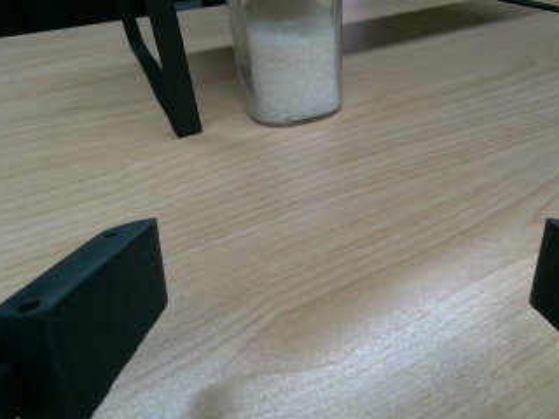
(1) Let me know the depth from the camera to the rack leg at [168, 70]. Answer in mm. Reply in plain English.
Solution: It's 260 millimetres away.
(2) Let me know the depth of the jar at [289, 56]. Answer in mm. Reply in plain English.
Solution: It's 266 millimetres away.
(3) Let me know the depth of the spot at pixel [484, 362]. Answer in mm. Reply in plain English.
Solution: It's 137 millimetres away.
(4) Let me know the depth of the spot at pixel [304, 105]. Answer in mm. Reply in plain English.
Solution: It's 284 millimetres away.
